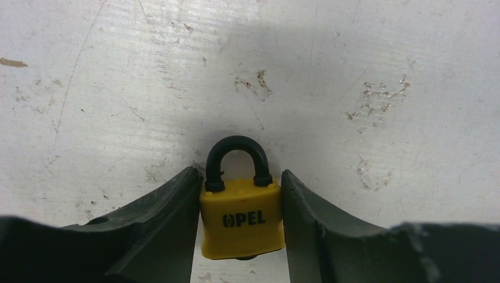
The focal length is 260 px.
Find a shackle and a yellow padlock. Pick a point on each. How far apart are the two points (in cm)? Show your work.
Shackle: pixel (234, 142), depth ≈ 13.4 cm
Yellow padlock: pixel (242, 217), depth ≈ 12.7 cm
Gap across the image ≈ 3.7 cm
Depth gap = 13.4 - 12.7 = 0.7 cm
Total distance = √(gap across the image² + depth gap²) = √(3.7² + 0.7²) = 3.8 cm
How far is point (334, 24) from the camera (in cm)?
12.9
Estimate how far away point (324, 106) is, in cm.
14.2
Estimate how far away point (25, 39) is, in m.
0.124
